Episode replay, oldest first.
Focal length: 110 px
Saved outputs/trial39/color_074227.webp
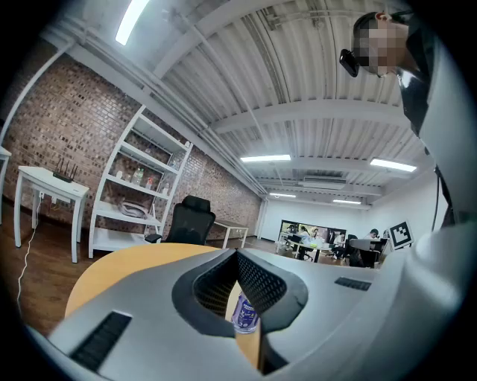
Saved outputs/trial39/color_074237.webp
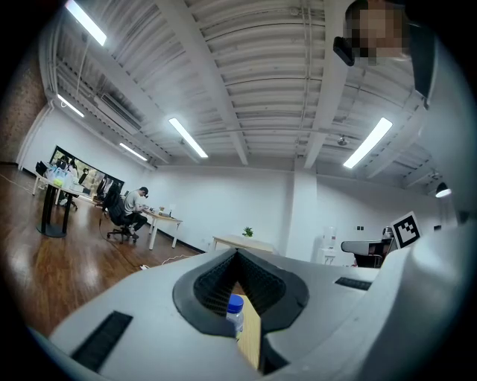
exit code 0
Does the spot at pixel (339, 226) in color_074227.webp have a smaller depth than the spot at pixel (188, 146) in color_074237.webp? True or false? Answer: false
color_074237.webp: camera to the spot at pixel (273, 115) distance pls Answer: 1.70 metres
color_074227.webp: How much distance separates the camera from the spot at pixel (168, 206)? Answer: 1.47 metres
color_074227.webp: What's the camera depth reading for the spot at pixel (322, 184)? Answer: 3.02 metres
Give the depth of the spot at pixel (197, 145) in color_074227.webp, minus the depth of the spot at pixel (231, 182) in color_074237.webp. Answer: -0.61 metres
